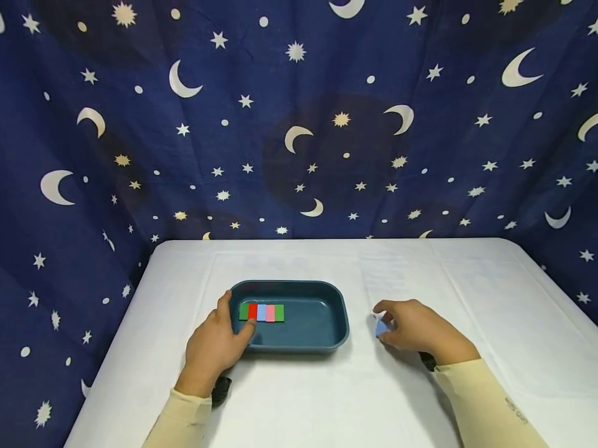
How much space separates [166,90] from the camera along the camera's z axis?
0.517 m

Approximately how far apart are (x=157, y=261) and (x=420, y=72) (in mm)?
752

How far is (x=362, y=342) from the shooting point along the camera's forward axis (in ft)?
1.996

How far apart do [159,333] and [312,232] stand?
1.558 ft

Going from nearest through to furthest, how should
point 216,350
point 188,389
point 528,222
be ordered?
point 188,389, point 216,350, point 528,222

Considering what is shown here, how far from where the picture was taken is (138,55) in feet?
1.554

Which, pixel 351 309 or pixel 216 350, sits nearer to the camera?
pixel 216 350

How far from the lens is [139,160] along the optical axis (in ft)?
2.047

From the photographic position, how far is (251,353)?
1.888 ft

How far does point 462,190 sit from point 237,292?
0.602 metres

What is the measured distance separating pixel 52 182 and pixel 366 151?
592 mm

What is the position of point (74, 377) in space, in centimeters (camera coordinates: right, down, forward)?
(-39.4, 30.3, 47.2)

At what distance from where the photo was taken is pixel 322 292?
0.652 meters

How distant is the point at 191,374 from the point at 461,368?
40.3 centimetres

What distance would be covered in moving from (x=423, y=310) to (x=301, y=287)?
0.237 meters

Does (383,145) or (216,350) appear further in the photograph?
(383,145)

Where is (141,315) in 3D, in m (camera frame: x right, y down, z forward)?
(-0.353, 0.230, 0.620)

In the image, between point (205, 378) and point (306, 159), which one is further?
point (306, 159)

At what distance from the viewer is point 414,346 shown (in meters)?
0.508

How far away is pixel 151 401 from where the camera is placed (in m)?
0.505

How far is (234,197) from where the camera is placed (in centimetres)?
72.3

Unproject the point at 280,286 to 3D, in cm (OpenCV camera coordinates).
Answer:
(-4.3, 15.5, 65.0)

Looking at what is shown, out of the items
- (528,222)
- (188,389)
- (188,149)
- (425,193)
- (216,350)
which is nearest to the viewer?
(188,389)
